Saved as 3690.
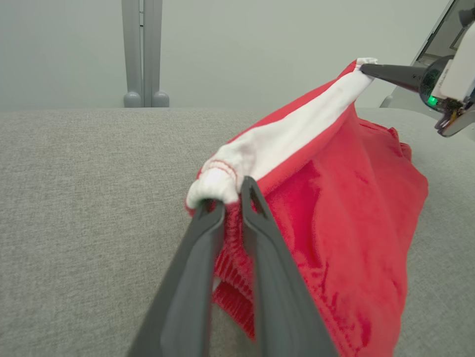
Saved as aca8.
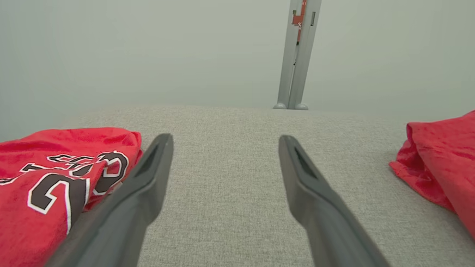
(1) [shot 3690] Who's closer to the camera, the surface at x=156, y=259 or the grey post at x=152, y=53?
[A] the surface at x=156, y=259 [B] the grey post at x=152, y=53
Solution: A
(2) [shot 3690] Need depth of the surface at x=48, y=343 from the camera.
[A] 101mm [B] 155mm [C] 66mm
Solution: A
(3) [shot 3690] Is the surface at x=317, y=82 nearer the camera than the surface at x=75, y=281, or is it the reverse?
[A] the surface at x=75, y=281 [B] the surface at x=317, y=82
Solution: A
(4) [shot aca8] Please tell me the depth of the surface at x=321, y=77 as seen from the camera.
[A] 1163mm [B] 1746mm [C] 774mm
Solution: C
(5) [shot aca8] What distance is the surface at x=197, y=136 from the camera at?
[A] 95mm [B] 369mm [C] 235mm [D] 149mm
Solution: B
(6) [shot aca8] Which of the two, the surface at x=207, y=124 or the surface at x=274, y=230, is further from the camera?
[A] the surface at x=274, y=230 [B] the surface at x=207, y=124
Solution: B
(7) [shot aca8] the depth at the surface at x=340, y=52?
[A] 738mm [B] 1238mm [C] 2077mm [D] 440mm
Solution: A
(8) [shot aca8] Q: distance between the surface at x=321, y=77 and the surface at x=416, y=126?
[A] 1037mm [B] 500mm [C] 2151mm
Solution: B
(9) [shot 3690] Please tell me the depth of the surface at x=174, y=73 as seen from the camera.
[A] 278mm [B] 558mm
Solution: B
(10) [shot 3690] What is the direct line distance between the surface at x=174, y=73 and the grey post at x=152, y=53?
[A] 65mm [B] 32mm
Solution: A
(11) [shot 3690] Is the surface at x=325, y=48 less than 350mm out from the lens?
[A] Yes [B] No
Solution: B
